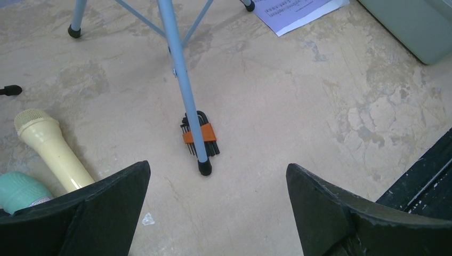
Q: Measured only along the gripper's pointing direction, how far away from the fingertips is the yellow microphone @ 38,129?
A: 13.2cm
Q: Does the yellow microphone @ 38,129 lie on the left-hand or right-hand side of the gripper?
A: Left
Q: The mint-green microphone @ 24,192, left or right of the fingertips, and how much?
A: 25.3cm to the left
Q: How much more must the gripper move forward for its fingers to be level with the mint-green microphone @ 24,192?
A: 5.3cm
